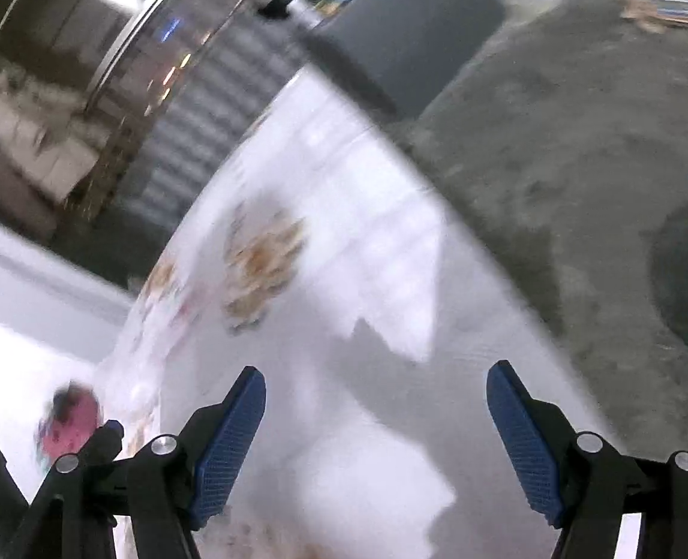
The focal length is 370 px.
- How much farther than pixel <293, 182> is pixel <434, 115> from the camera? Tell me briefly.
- Estimated 26 inches.
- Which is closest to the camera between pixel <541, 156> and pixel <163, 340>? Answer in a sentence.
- It's pixel <163, 340>.
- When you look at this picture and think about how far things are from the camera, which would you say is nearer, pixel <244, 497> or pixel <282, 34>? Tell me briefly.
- Should be pixel <244, 497>.
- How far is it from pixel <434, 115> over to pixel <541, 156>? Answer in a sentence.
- It's about 16 inches.
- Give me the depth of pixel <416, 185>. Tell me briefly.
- Maybe 9 inches.
